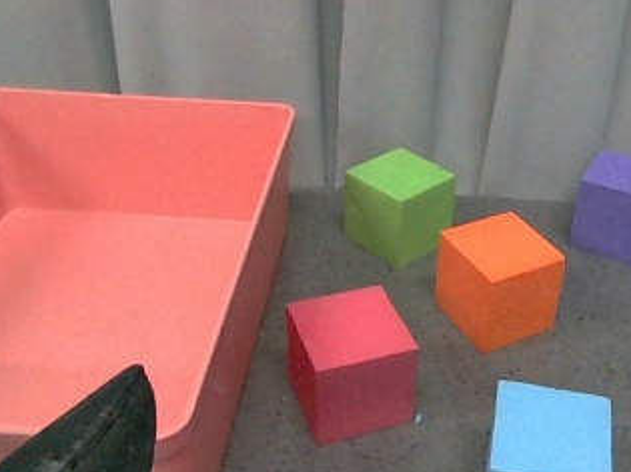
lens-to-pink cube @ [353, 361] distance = 42.9 cm.
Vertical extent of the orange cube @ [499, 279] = 6.2 cm.
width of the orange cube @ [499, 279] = 9.2 cm.
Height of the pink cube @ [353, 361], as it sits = 6.2 cm.
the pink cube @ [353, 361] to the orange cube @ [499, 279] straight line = 12.0 cm.
